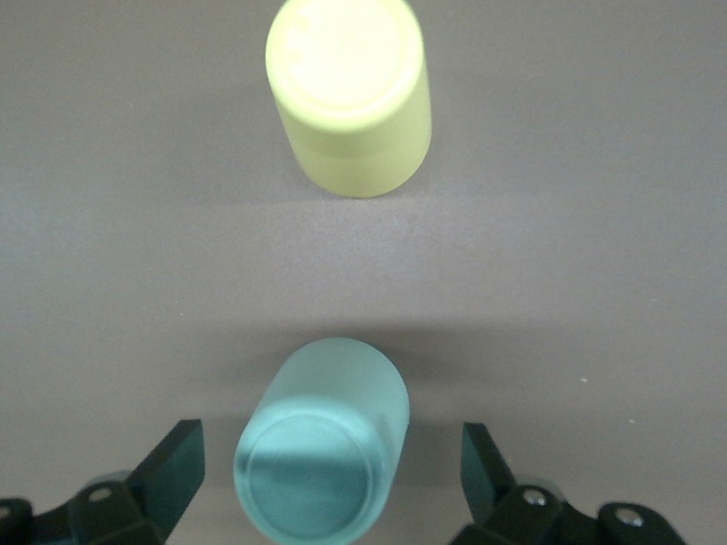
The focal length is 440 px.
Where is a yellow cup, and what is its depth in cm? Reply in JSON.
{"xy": [344, 59], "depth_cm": 15.3}
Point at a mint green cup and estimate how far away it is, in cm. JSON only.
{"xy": [322, 442], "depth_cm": 15.4}
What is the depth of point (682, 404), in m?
0.22
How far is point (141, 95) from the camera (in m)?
0.24
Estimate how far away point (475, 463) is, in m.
0.13
